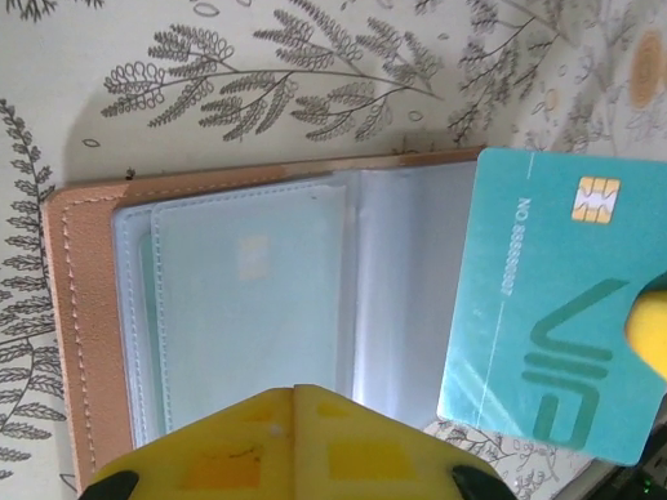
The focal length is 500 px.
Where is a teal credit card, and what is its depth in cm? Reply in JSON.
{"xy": [572, 233], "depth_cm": 12.5}
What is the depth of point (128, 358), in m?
0.111
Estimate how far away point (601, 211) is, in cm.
12.2
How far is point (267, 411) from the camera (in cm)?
8.1
